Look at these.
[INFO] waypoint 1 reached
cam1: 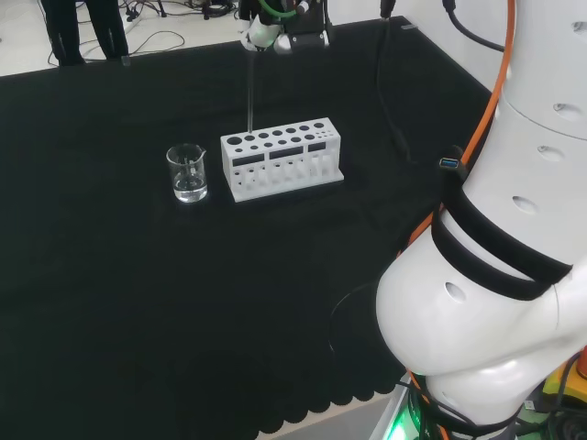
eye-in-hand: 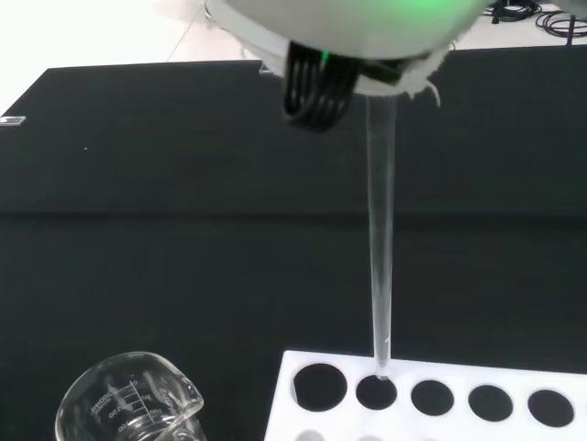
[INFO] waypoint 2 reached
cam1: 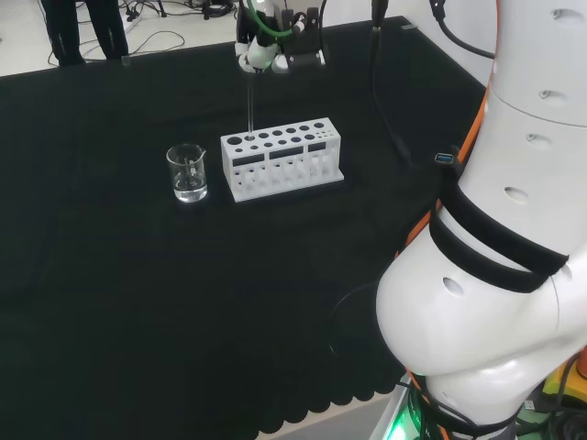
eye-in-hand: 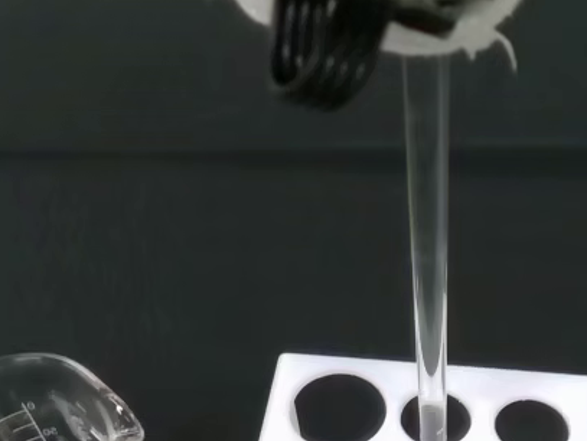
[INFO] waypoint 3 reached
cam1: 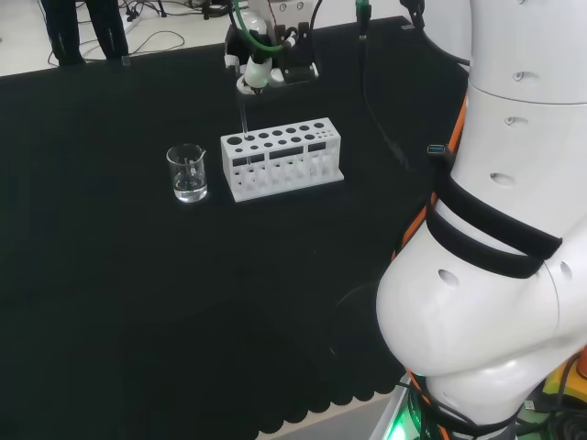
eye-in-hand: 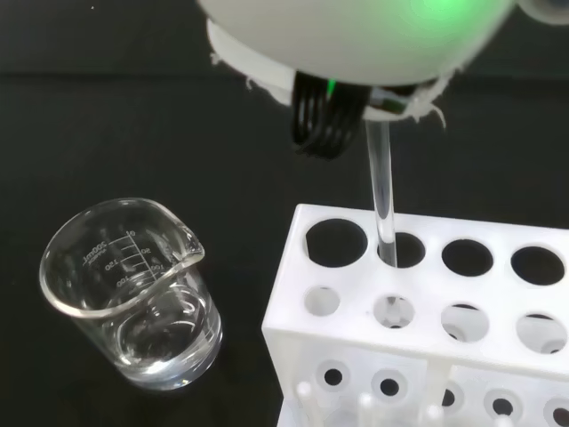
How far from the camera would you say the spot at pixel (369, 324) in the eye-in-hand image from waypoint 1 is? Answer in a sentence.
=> It's roughly 43.8 centimeters from the lens.
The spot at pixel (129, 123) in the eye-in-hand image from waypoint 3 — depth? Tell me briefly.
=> 47.0 centimeters.
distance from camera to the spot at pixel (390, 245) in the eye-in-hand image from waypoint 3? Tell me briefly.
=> About 24.4 centimeters from the camera.
